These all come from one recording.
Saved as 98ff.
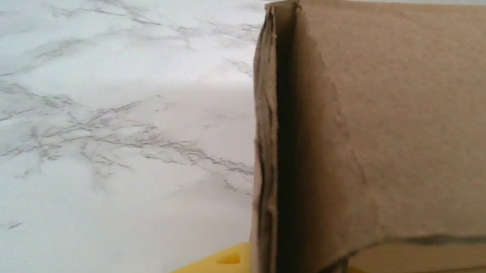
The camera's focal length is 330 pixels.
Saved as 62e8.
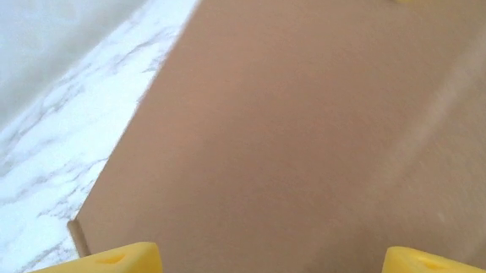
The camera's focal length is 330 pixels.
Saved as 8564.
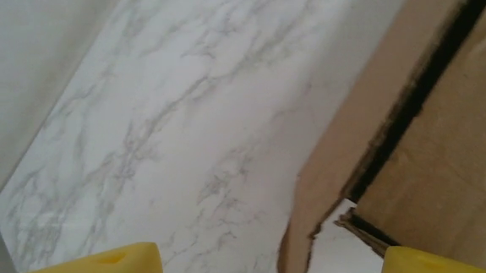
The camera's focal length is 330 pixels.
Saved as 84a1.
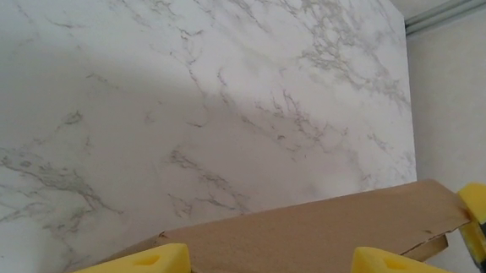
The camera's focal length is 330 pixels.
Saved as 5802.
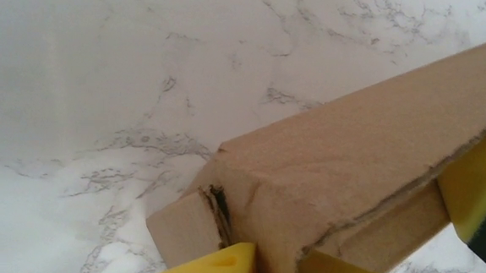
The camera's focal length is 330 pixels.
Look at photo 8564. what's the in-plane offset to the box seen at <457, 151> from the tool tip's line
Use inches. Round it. right by 2; up by 1
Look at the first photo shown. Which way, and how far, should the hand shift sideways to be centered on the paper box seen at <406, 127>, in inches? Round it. right by 1
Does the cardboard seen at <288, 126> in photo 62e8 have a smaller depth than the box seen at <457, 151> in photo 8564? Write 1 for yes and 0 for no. 0
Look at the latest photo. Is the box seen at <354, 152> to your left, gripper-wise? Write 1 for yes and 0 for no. 0
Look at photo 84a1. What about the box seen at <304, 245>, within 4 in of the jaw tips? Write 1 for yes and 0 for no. 1
